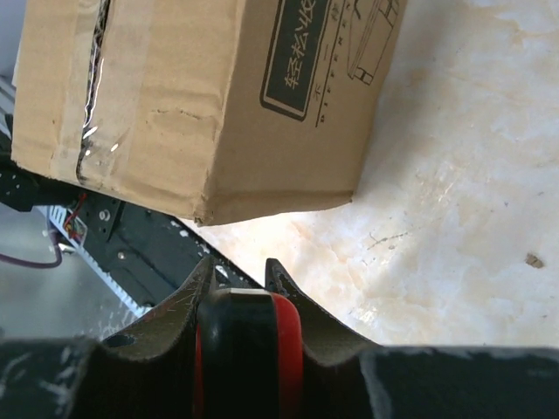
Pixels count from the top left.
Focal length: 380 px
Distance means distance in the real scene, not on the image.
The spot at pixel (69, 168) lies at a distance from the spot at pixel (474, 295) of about 26 centimetres.
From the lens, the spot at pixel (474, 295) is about 26 centimetres away.
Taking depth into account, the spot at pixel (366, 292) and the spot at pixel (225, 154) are 20 centimetres apart.
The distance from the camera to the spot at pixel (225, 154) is 14 centimetres.
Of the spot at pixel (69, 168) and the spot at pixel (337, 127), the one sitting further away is the spot at pixel (337, 127).
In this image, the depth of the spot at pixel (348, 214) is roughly 30 centimetres.
